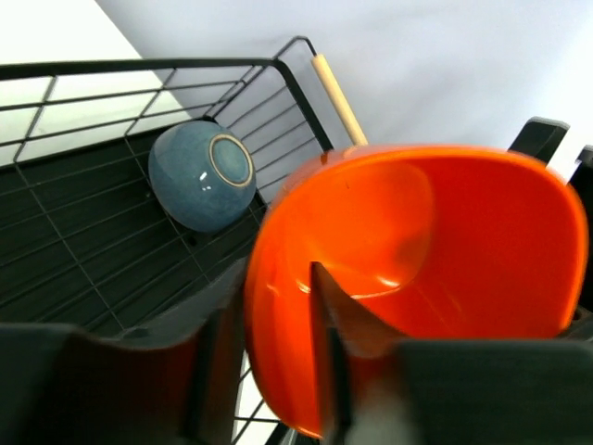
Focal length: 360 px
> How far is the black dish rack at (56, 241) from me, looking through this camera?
34.1 centimeters
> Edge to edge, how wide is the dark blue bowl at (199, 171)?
12.3 centimeters
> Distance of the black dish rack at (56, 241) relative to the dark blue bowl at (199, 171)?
15.5 centimeters
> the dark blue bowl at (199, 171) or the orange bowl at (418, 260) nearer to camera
The orange bowl
